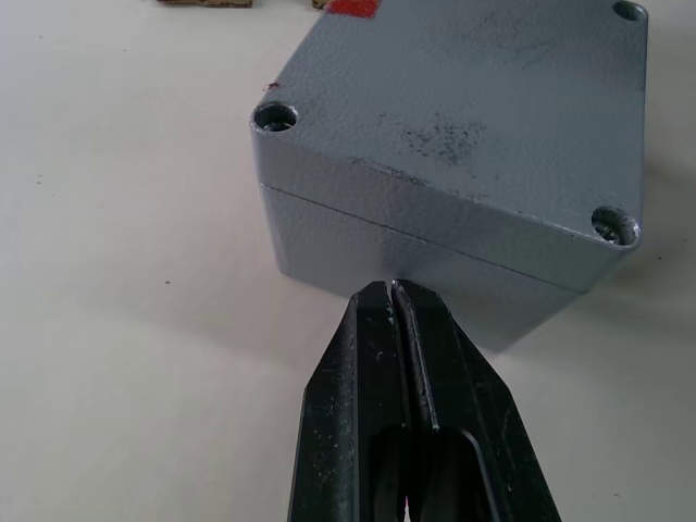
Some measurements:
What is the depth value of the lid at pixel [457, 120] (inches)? The camera is 3.2 inches from the lid at pixel [457, 120].
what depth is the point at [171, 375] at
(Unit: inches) Roughly 4.4 inches from the viewpoint.
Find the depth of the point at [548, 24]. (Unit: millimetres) 102 millimetres or so.
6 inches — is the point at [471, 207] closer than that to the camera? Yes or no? yes
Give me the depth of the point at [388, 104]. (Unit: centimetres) Estimated at 8.2 centimetres.
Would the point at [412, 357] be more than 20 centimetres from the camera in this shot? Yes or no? no
